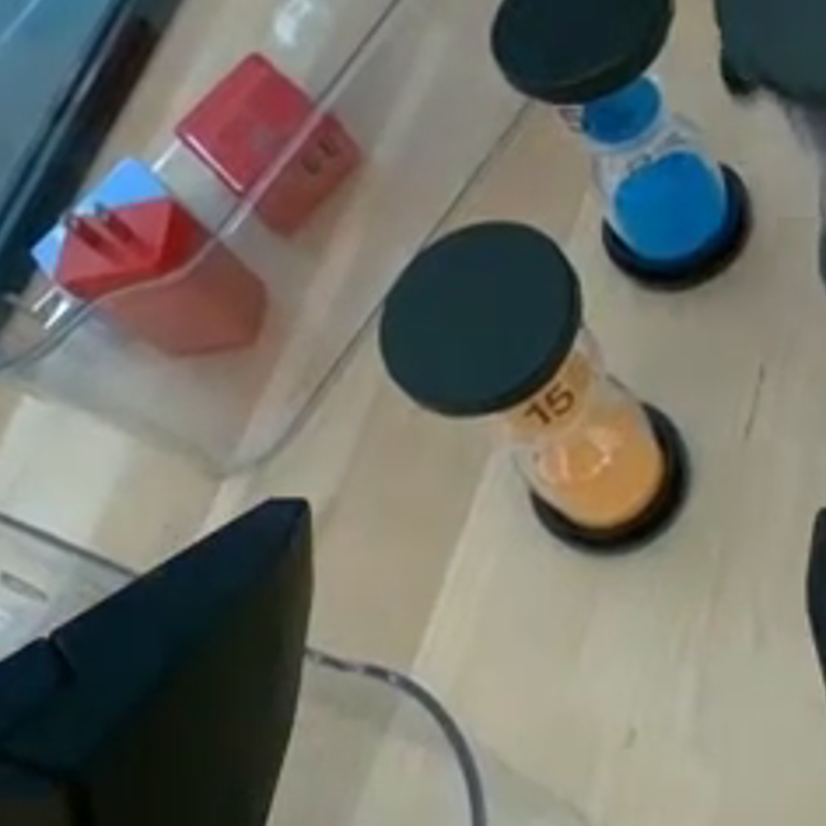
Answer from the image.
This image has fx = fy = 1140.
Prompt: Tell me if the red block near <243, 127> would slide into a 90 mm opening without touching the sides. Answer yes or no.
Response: yes

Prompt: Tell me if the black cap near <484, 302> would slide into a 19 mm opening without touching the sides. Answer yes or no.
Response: no

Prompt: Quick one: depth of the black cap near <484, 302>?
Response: Maybe 249 mm.

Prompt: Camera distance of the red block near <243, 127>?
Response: Close to 421 mm.

